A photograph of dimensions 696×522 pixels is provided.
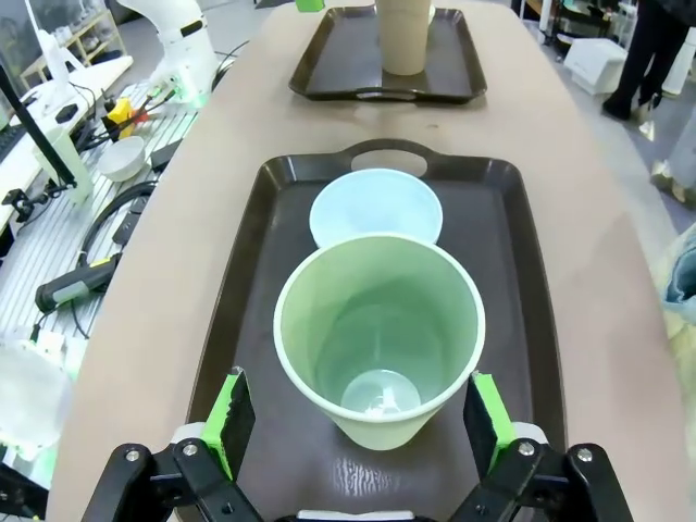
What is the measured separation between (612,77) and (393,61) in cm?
225.4

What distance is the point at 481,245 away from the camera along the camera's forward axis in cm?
36.8

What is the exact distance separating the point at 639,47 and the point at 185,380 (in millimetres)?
2509

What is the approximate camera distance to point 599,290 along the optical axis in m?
0.331

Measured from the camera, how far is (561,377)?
0.885 feet

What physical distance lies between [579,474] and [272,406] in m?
0.252

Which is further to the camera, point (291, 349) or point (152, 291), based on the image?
point (152, 291)

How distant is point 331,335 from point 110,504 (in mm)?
150

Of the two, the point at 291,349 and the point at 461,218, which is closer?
the point at 291,349

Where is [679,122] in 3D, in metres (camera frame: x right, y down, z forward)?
(2.194, -0.993, 1.851)

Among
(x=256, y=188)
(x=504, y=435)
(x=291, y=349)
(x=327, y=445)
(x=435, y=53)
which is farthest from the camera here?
(x=435, y=53)

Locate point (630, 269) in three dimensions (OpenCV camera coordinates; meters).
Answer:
(0.290, -0.001, 0.341)

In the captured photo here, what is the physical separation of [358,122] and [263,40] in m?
0.382

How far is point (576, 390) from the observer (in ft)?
0.925

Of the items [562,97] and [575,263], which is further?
[562,97]

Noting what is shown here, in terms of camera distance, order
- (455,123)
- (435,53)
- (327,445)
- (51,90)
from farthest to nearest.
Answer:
(51,90), (435,53), (455,123), (327,445)

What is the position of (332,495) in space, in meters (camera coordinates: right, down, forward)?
(-0.014, 0.164, 0.255)

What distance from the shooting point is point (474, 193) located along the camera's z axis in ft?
1.336

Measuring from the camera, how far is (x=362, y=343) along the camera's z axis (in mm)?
240

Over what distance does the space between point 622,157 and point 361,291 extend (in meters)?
2.104

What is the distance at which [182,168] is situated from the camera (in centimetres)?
48.2

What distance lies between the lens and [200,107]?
819 mm

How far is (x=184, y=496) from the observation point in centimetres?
9.8
